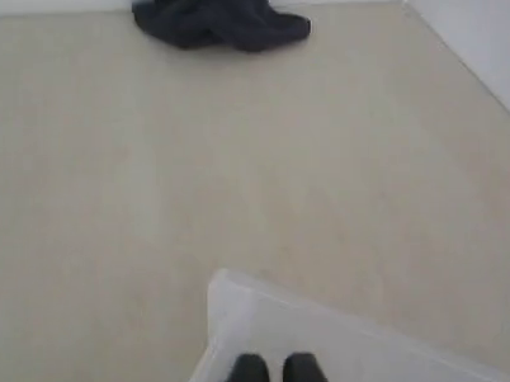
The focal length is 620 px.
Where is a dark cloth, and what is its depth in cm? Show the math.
Position in the image: (217, 9)
Endpoints: (134, 4), (310, 22)
Size in the image = √((310 − 134)² + (22 − 4)²) = 177 px
Real size ≈ 22.5 cm
Distance from the camera = focal length × real size / size in the image = 620 × 22.5 / 177 = 78.8 cm
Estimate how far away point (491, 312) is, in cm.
49.5
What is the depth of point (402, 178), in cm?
61.0
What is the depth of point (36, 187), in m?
0.539
